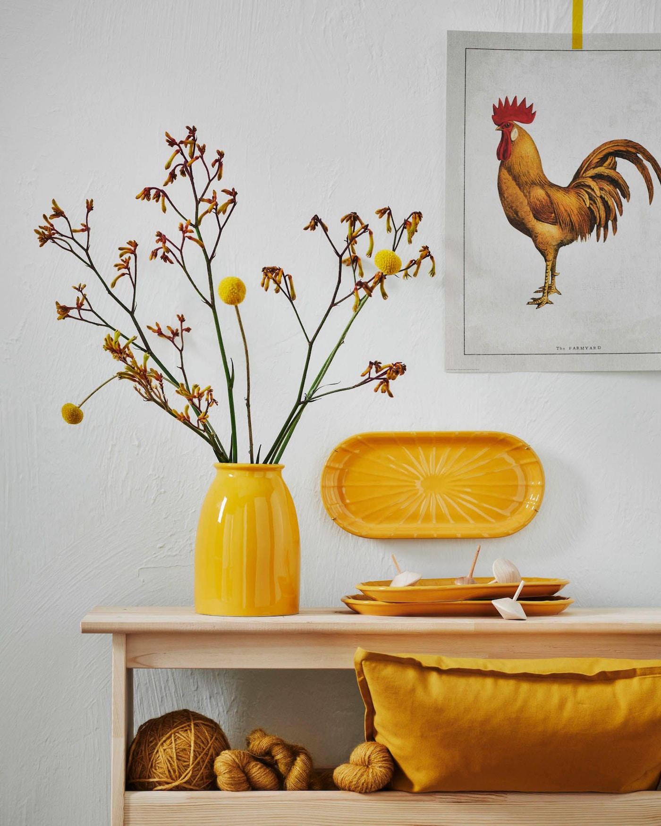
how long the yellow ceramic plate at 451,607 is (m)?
Around 0.27 meters.

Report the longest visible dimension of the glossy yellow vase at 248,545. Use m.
Around 0.18 meters.

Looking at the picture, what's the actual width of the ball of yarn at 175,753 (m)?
Around 0.12 meters.

